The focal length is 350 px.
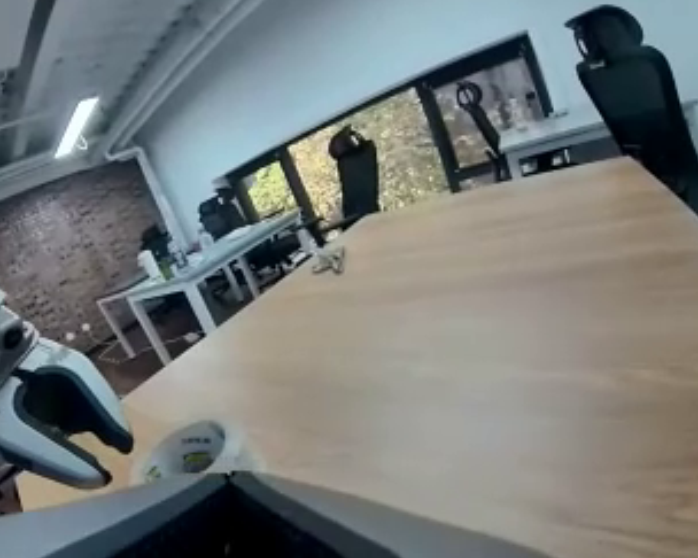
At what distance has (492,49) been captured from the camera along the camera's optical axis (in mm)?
2227

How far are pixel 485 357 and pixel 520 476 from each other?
14.1 cm

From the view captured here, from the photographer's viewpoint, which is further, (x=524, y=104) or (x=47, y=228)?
(x=47, y=228)

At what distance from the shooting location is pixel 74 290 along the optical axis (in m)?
3.15

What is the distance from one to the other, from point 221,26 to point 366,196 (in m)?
1.83

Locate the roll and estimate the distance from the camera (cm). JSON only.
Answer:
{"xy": [184, 455], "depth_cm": 25.7}

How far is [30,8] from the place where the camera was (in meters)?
1.10

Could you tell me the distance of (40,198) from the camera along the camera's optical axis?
114.80 inches

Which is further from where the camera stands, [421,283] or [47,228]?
[47,228]

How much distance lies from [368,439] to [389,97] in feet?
9.68

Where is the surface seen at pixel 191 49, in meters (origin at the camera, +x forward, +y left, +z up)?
(2.368, 1.141, 1.918)

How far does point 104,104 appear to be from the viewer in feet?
10.05

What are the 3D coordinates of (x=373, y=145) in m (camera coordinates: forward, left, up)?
(1.823, -0.144, 0.689)

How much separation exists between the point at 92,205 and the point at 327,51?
322.8cm

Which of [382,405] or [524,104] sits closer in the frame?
[382,405]

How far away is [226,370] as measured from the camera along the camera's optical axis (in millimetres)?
469

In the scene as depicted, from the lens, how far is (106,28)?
79.55 inches

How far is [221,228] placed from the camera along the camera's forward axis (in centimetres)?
355.0
